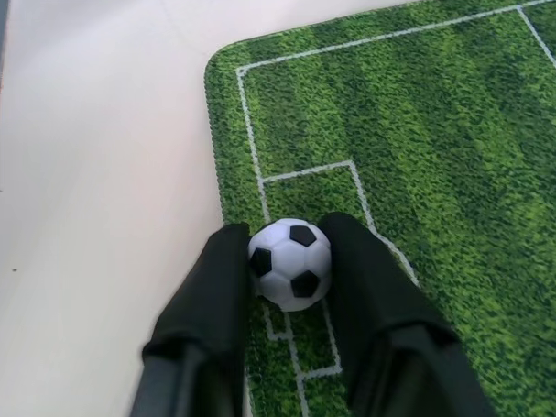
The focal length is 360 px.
[request] What's the distance from my viewpoint to pixel (64, 347) (mm)?
[reply] approximately 107 mm
[request] Calculate the distance from pixel (25, 229) to pixel (320, 181). In mm, please.
[reply] approximately 101 mm
[request] What is the distance between the camera and pixel (25, 229) (mm)?
[reply] approximately 121 mm
[request] Quick check: how far is pixel (354, 14) from pixel (490, 18) (mm)?
[reply] approximately 49 mm
[request] How far off is pixel (354, 14) from whoever took this picture (mm)?
[reply] approximately 144 mm
[request] Check whether pixel (338, 250) lies at a greater depth than pixel (320, 181). Yes or no?
[reply] no
